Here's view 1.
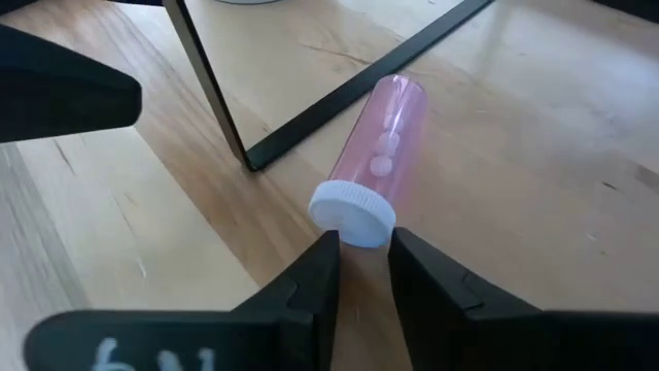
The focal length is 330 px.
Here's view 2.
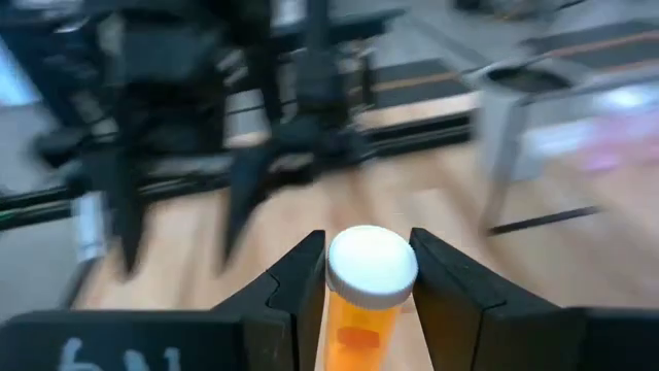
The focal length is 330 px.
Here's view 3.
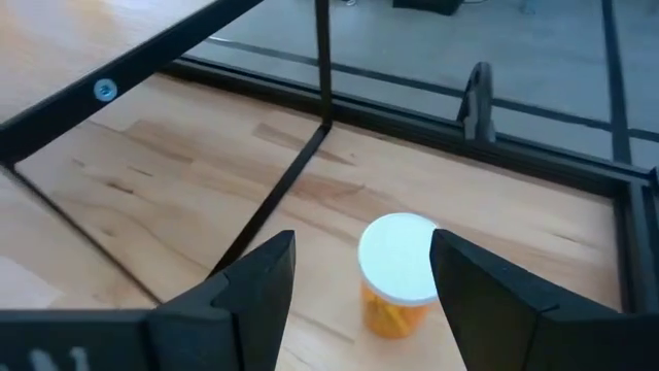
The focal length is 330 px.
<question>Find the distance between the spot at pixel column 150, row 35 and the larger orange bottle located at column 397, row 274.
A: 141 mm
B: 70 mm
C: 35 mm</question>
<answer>A</answer>
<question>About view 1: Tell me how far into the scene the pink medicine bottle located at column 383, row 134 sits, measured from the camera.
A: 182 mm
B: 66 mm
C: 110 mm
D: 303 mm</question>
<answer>C</answer>
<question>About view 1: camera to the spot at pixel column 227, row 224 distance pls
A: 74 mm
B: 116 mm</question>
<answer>B</answer>
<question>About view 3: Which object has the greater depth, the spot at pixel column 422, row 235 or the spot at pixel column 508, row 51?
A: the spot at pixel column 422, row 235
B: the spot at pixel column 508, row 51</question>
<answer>B</answer>
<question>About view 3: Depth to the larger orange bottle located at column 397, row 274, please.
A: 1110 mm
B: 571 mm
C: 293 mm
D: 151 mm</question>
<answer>D</answer>
